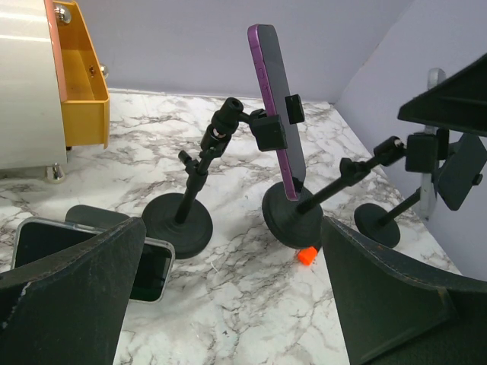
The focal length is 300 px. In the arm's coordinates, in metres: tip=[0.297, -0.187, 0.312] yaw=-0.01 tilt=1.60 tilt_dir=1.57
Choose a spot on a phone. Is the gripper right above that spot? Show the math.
Phone: pixel (262, 36)
Going straight down, the gripper lands at: (146, 356)
Error right in the picture ~ 0.007 m
Error up in the picture ~ 0.148 m
Picture right, in the arm's axes = (cos(yaw), sin(yaw)) = (cos(-0.01), sin(-0.01)) = (1.000, -0.010)
Picture up, in the arm's axes = (-sin(yaw), cos(yaw)) = (0.010, 1.000)
Move = error right * picture right + error up * picture up = 0.007 * (1.000, -0.010) + 0.148 * (0.010, 1.000) = (0.008, 0.148) m
Goal = tip + move = (0.297, -0.187) + (0.008, 0.148) = (0.305, -0.039) m
Distance to move = sqrt(0.008**2 + 0.148**2) = 0.148 m
Lined up (within 0.02 m)? 0.148 >= 0.02, so no
